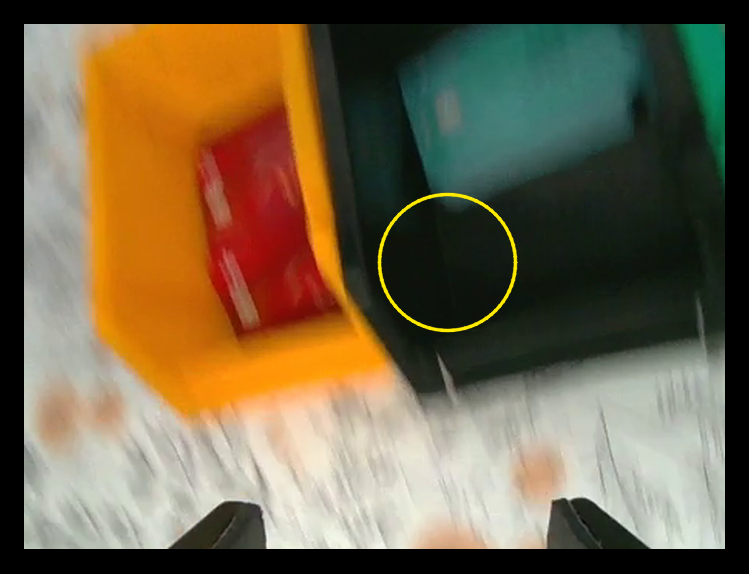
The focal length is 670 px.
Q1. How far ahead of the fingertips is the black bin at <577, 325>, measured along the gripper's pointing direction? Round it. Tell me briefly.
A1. 12 cm along the approach axis.

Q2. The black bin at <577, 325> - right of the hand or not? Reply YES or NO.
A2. YES

